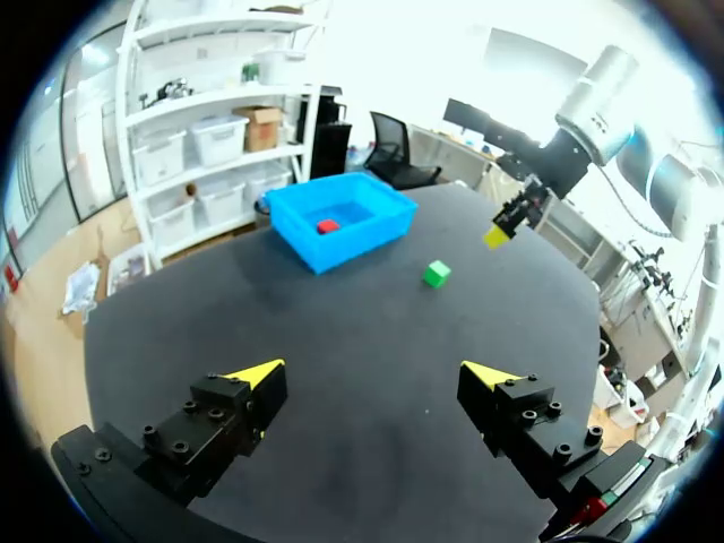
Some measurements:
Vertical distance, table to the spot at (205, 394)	17.7 cm.
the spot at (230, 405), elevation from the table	17.8 cm.
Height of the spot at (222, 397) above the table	17.9 cm.
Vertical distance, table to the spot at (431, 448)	0.0 cm.
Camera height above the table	25.9 cm.
